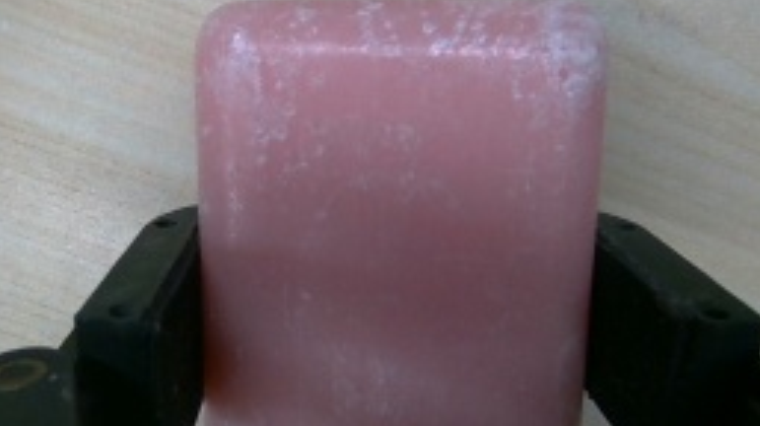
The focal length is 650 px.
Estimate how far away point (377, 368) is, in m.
0.081
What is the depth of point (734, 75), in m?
0.102
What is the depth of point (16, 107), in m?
0.115
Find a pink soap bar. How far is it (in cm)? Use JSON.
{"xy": [400, 116], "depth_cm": 7.5}
